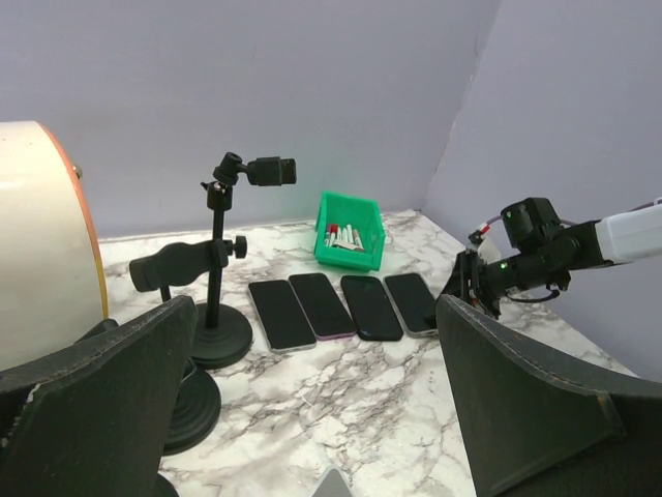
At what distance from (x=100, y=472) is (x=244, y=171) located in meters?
0.362

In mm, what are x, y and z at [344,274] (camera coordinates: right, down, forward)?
(19, 39, 748)

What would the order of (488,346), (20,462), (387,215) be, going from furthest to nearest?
(387,215), (488,346), (20,462)

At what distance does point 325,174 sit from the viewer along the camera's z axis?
0.860 metres

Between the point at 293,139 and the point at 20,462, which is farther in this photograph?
the point at 293,139

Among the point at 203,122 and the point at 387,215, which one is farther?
the point at 387,215

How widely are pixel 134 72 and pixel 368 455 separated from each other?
594 millimetres

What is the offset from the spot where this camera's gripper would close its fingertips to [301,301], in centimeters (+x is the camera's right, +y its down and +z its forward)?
(-4.6, 5.7, 49.6)

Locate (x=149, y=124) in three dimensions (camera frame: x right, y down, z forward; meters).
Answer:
(-0.284, -0.198, 0.619)

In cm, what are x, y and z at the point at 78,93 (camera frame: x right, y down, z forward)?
(-35.1, -21.9, 54.8)

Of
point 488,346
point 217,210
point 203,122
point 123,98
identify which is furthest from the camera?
point 203,122

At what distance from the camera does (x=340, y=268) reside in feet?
2.495

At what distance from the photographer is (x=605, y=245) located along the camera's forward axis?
487mm

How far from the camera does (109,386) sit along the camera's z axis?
0.303 ft

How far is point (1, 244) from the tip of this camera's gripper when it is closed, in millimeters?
309

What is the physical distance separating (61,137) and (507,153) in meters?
0.831

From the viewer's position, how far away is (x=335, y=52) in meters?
0.714

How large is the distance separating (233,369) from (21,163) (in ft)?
1.040

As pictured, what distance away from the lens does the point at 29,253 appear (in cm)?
33.1

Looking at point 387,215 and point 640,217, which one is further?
point 387,215

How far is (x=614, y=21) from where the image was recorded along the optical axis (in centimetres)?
68.8

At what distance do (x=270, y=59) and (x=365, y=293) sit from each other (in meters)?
0.419

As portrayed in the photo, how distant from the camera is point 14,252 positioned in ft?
1.063

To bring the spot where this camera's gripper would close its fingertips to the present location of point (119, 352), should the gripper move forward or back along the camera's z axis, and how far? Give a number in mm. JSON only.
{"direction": "back", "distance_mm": 53}

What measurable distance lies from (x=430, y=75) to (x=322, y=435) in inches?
29.18

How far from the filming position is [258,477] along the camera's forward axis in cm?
41.2

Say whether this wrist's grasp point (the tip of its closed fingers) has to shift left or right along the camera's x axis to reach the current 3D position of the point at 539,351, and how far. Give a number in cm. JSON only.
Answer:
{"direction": "right", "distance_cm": 5.3}
